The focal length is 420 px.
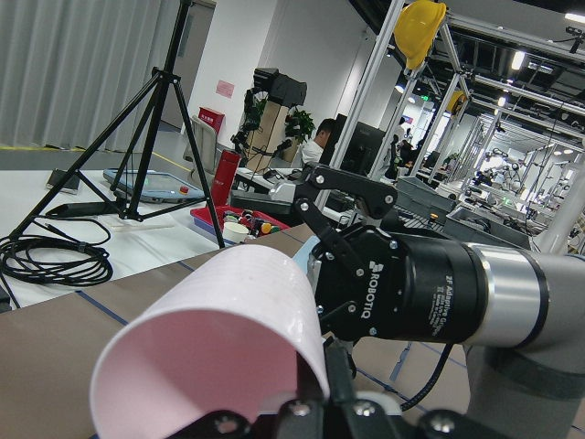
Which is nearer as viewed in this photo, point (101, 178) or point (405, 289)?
point (405, 289)

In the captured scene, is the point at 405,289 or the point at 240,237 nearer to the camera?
the point at 405,289

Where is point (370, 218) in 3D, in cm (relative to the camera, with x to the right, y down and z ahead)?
(5.0, -0.2, 28.1)

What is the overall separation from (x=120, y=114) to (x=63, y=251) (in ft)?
1.073

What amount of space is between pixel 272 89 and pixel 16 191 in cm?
133.8

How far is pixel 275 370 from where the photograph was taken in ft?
0.632

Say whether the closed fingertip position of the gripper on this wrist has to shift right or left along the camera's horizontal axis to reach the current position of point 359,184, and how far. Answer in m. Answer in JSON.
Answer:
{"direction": "right", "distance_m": 0.029}

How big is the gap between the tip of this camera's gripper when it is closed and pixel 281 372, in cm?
3.7

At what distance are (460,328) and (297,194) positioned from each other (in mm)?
139

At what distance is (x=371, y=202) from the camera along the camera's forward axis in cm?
27.5

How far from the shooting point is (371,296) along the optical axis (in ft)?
0.922

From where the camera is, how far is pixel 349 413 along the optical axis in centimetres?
11.2

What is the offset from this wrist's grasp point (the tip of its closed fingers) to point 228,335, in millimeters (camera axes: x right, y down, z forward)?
(-44, -3, 44)

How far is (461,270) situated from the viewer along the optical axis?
27.7 centimetres

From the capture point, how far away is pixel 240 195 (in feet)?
0.827

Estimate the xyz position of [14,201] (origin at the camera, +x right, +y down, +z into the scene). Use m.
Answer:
(-0.690, -0.049, 1.040)

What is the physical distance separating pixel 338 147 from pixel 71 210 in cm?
82.4

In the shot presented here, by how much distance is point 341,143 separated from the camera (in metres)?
1.417

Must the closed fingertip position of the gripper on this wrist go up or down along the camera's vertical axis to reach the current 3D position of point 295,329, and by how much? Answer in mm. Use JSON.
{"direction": "up", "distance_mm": 24}

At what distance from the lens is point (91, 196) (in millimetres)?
1227

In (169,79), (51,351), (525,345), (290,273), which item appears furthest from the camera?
(169,79)

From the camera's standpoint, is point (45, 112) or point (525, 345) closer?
point (525, 345)

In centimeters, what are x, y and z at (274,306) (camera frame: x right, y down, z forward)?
(-0.7, 2.8, 13.9)

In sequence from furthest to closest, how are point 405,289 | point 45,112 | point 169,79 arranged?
point 45,112, point 169,79, point 405,289

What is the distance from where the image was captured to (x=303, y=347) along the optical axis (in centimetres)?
12.3

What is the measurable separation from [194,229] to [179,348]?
1138mm

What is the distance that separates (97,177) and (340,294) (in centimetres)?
131.1
